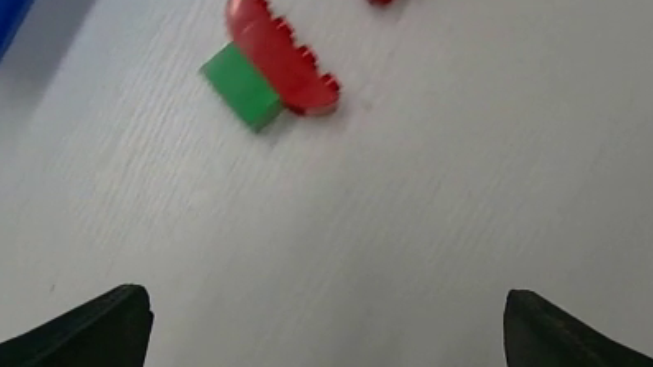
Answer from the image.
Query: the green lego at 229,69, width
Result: 19 millimeters.
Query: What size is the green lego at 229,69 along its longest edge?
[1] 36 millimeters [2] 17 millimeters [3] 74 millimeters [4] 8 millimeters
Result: [1]
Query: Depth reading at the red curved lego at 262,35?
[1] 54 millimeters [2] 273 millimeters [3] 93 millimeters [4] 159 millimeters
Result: [2]
